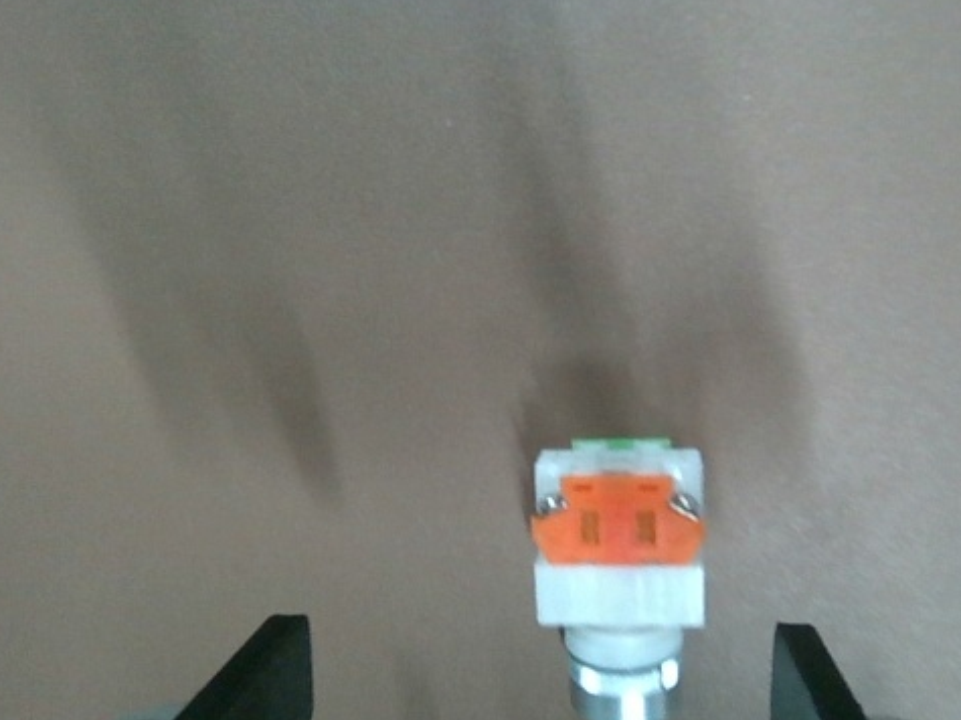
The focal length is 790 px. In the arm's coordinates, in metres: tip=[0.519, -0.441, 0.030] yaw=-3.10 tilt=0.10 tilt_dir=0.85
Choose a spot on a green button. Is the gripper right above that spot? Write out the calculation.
Green button: pixel (622, 559)
Spot straight below the gripper: (551, 640)
Error right in the image ≈ 0.017 m
Error up in the image ≈ 0.022 m
Image right, in the arm's axes = (cos(yaw), sin(yaw)) = (cos(-3.10), sin(-3.10)) = (-0.999, -0.042)
Image up, in the arm's axes = (-sin(yaw), cos(yaw)) = (0.042, -0.999)
Move = error right × image right + error up × image up = 0.017 × (-0.999, -0.042) + 0.022 × (0.042, -0.999) = (-0.016, -0.023) m
Target = tip + move = (0.519, -0.441) + (-0.016, -0.023) = (0.503, -0.464) m
Length of the move = √((-0.016)² + (-0.023)²) = 0.028 m
Lined up (within 0.02 m)? 0.028 ≥ 0.02, so no
